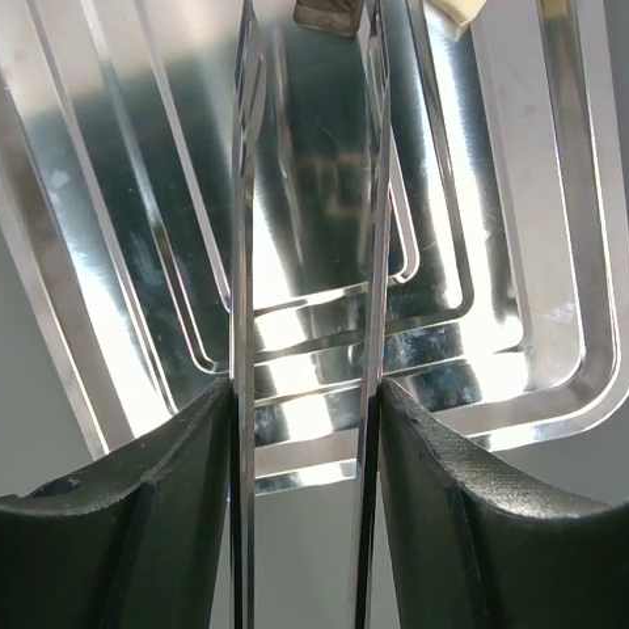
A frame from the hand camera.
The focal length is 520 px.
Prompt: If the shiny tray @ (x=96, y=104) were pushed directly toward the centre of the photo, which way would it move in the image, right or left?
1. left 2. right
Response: 2

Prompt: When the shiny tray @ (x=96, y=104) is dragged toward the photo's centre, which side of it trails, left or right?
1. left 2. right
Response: 1

